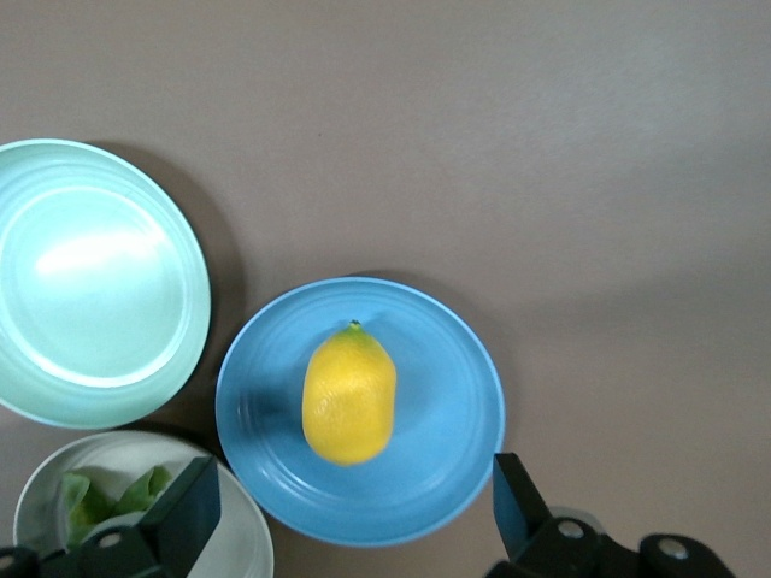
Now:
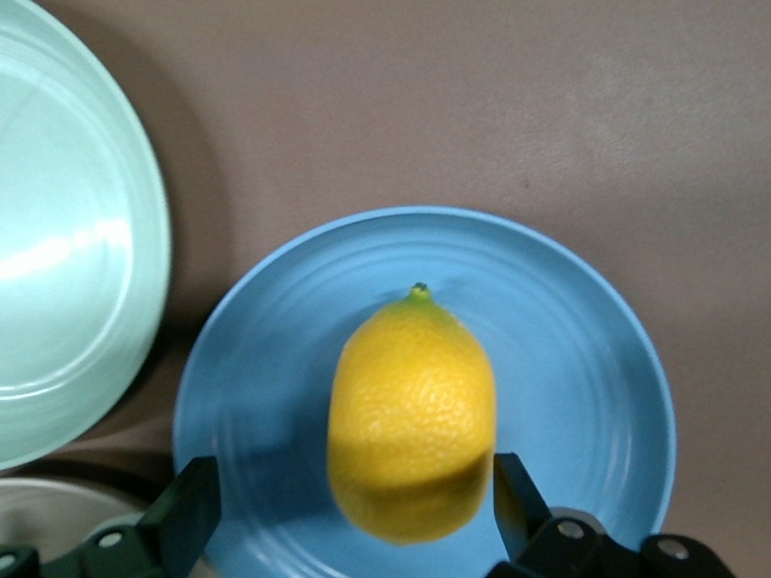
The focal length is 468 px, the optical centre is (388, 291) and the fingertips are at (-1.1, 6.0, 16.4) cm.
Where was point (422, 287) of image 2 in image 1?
[355, 322]
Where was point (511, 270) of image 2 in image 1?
[411, 309]
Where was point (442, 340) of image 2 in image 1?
[361, 355]
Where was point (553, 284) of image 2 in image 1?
[438, 318]
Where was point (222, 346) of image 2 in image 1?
[241, 355]
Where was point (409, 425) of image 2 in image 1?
[342, 402]
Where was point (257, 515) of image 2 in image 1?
[263, 450]
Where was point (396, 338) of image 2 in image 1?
[337, 355]
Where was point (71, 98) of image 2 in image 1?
[144, 207]
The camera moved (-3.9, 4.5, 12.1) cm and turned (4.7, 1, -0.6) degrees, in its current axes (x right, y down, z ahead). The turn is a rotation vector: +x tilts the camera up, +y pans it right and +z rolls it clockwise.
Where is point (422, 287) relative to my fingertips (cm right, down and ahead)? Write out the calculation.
Same point in image 1: (355, 322)
Lens distortion: small
With the camera's turn undone = (355, 322) rotated by (-4.7, -1, 0.6) degrees = (346, 361)
Shift in x = 346 − 422 = -76 px
Pixels from centre = 346 − 388 = -42 px
Depth = (focal length × move right − pixels from centre × move ahead) ÷ shift = (468 × (-3.9) − (-42) × 12.1) ÷ (-76) = (-1825.2 − (-508.2)) ÷ (-76) = -1317 ÷ (-76) = 17.3 cm
Right of the camera = (x − centre x) × depth ÷ focal length = (422 − 388) × 17.3 ÷ 468 = 1.3 cm
Down from the camera = (y − centre y) × depth ÷ focal length = (287 − 291) × 17.3 ÷ 468 = -0.1 cm
From the fingertips = (right, down, depth) − fingertips = (1.3, -0.1, 17.3) − (-1.1, 6.0, 16.4) = (2.4, -6.1, 0.9) cm
Is that point where the fingertips would close? no
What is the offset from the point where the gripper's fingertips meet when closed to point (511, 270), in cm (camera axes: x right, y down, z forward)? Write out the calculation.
Same point in image 1: (411, 309)
Lens distortion: small
With the camera's turn undone = (411, 309) rotated by (-4.7, -1, 0.6) degrees = (403, 348)
Shift in x = 403 − 511 = -108 px
Pixels from centre = 403 − 388 = 15 px
Depth = (focal length × move right − pixels from centre × move ahead) ÷ shift = (468 × (-3.9) − 15 × 12.1) ÷ (-108) = (-1825.2 − 181.5) ÷ (-108) = -2006.7 ÷ (-108) = 18.6 cm
Right of the camera = (x − centre x) × depth ÷ focal length = (511 − 388) × 18.6 ÷ 468 = 4.9 cm
Down from the camera = (y − centre y) × depth ÷ focal length = (270 − 291) × 18.6 ÷ 468 = -0.8 cm
From the fingertips = (right, down, depth) − fingertips = (4.9, -0.8, 18.6) − (-1.1, 6.0, 16.4) = (6.0, -6.8, 2.2) cm
Is that point where the fingertips would close? no
